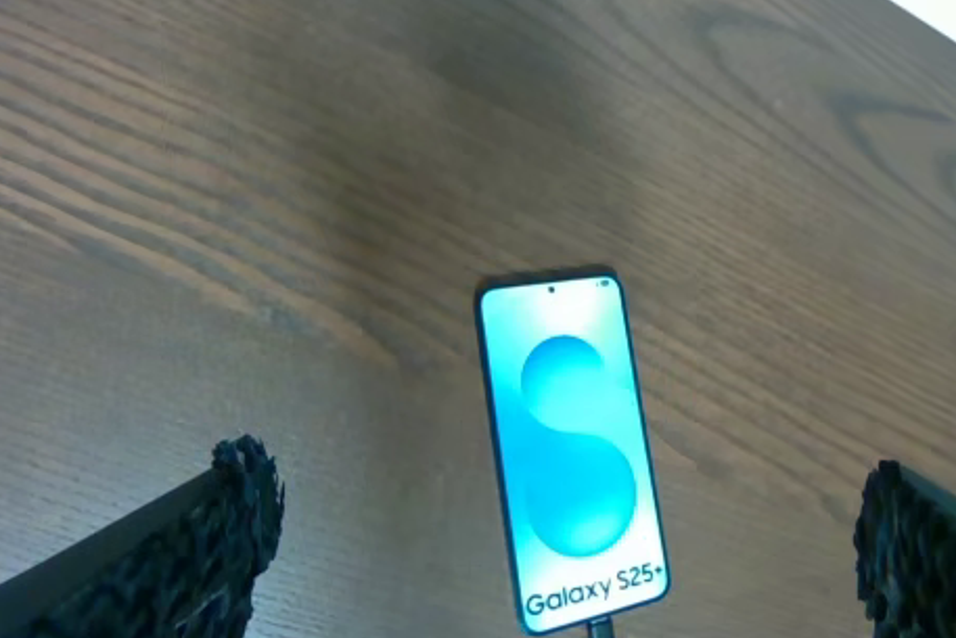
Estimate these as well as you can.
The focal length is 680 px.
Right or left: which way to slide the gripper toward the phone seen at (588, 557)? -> right
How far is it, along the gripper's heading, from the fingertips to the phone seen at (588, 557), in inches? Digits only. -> 5.9
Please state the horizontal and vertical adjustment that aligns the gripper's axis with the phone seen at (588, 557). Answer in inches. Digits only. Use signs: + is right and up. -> 0.4, -7.3
